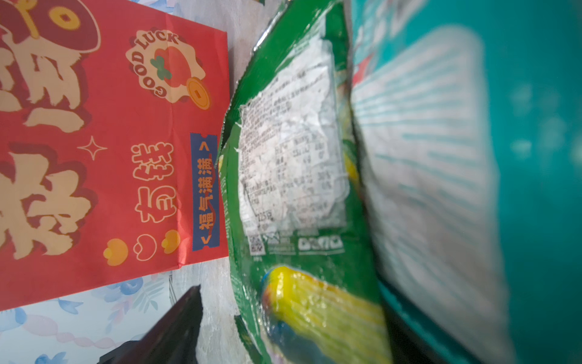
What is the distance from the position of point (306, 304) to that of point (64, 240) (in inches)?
6.65

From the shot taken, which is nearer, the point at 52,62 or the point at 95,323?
the point at 52,62

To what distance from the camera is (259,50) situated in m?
0.092

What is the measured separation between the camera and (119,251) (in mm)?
156

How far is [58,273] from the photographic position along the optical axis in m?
0.139

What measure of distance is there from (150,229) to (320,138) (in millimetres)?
161

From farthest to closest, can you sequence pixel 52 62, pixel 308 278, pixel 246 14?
pixel 246 14 → pixel 52 62 → pixel 308 278

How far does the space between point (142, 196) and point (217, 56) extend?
132mm

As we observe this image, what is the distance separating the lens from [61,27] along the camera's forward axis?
131 mm

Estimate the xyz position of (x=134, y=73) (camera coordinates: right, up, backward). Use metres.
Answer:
(-0.105, 0.076, -0.152)

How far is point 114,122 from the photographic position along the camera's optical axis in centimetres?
14.7

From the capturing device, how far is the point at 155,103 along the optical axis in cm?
15.9

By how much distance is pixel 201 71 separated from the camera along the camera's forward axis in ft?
0.587

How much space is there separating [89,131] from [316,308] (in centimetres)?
17.4

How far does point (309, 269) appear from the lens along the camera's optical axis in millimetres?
64

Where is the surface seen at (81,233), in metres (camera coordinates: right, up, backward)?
(-0.135, -0.033, -0.142)

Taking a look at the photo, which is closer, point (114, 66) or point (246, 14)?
point (114, 66)
